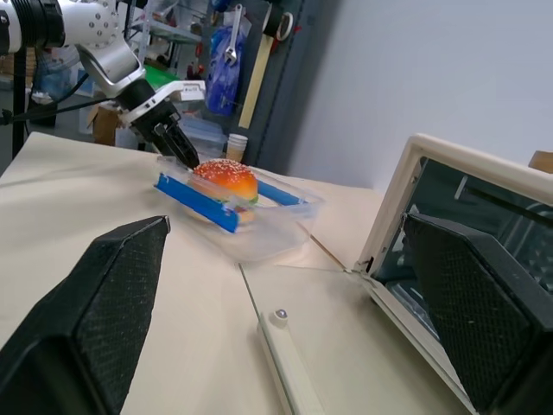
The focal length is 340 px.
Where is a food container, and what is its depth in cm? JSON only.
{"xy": [237, 233], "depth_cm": 39.0}
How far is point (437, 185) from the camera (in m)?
0.335
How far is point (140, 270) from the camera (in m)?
0.080
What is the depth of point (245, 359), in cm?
25.6
